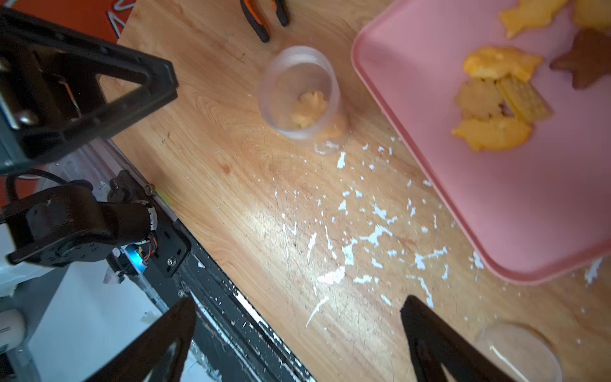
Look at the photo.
Please say if the pink tray at <527, 199> is on the left or right of the tool.
Answer:
right
Give me the range from the camera to the pink tray at <527, 199>. Use inches.
Answer:
about 8.4 in
